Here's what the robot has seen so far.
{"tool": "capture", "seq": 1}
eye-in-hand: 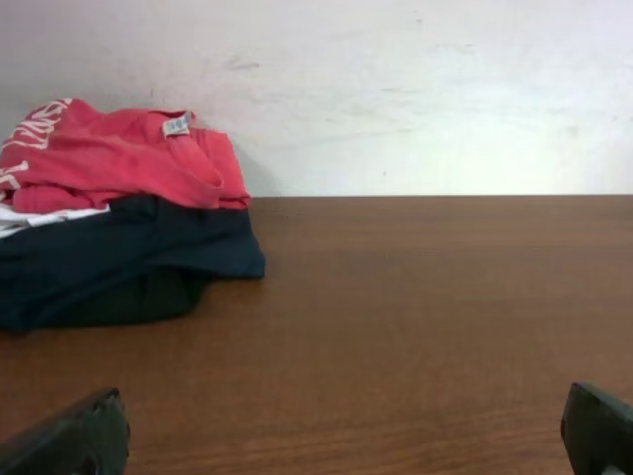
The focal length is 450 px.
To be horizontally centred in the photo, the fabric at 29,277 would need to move right.
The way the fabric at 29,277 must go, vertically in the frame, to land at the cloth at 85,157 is up.
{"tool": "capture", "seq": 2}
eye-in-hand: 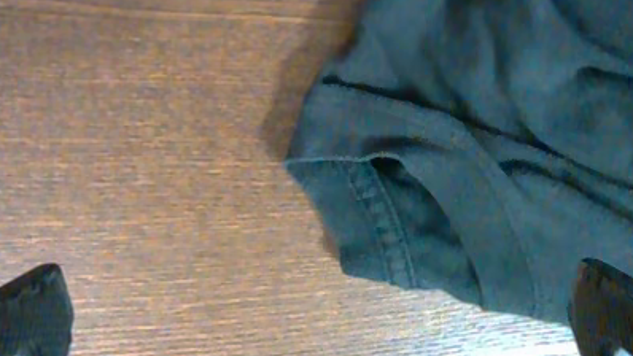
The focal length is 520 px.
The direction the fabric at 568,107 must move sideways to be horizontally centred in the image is left.
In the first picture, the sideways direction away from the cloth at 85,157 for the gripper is right.
